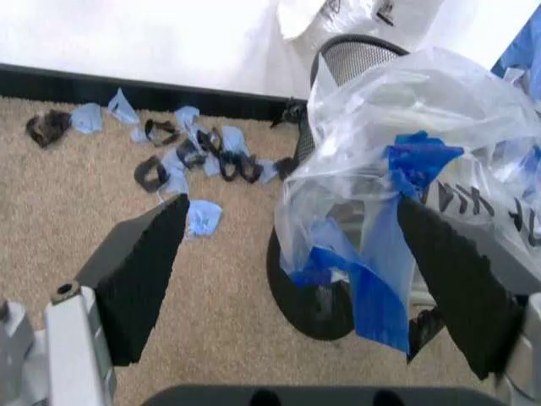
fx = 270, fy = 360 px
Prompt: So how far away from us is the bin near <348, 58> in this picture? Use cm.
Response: 34.8 cm

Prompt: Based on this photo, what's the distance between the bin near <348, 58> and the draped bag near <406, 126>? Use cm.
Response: 17.5 cm

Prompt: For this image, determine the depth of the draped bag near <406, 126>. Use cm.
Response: 20.1 cm

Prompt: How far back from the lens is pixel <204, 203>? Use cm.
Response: 49.6 cm

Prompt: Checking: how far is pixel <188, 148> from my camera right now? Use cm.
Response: 54.0 cm

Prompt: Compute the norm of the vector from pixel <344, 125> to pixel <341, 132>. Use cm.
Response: 0.5 cm

